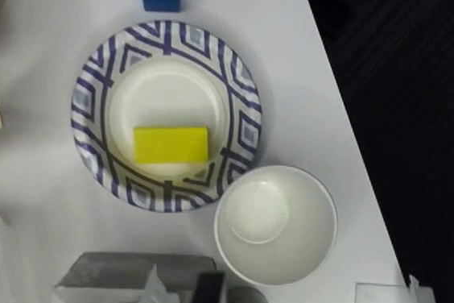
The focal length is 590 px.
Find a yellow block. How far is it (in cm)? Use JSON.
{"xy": [171, 145], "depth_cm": 48.6}
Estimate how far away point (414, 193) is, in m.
1.392
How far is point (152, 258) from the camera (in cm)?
50.2
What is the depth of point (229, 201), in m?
0.484
